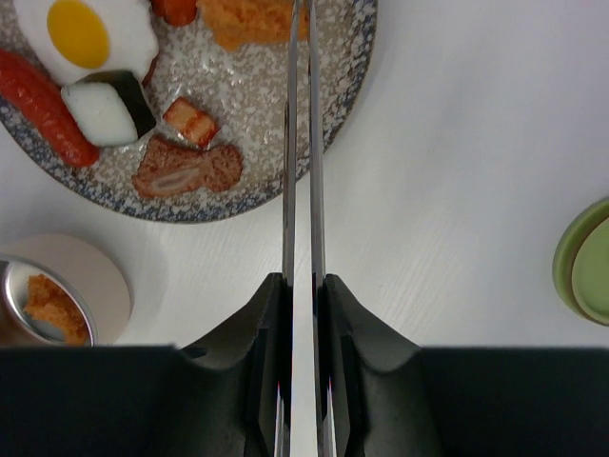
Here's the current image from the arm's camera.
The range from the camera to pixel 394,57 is 25.9 cm.
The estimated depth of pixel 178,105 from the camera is 24.6 cm.
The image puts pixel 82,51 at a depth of 23.6 cm.
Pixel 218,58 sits 25.5 cm from the camera.
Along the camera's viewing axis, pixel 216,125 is 25.6 cm out.
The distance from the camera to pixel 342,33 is 24.6 cm.
